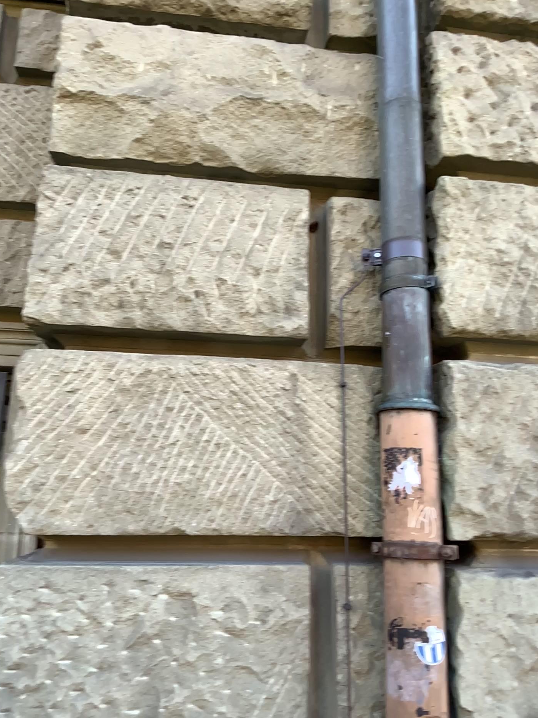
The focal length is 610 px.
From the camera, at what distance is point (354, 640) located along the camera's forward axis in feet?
4.84

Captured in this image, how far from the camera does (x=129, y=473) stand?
147 centimetres

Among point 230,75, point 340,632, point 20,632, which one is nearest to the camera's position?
point 20,632

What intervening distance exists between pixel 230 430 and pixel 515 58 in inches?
55.2

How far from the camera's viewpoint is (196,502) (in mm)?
1485

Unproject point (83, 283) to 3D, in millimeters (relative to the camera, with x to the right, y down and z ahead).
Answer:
(-470, -192, 1547)

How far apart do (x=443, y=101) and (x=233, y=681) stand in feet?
5.29

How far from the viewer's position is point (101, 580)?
140 centimetres

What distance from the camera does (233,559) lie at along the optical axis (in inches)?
60.5

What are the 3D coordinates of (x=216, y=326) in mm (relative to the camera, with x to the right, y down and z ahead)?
(-137, -84, 1582)

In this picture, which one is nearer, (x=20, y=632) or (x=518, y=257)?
(x=20, y=632)

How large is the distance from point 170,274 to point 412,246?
0.64m

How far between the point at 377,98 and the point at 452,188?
40cm

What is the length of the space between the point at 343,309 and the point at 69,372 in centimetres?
75

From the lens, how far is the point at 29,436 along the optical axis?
1.45 meters

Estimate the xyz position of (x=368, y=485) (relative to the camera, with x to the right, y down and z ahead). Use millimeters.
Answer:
(257, 324, 1573)

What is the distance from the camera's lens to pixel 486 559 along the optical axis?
1.45 meters

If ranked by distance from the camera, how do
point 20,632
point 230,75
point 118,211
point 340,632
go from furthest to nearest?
point 230,75, point 118,211, point 340,632, point 20,632

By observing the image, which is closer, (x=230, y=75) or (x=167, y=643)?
(x=167, y=643)

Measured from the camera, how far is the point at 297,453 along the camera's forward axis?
5.08ft

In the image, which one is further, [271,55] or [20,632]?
[271,55]

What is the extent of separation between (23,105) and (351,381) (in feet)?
4.82

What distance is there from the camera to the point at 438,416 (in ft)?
5.01
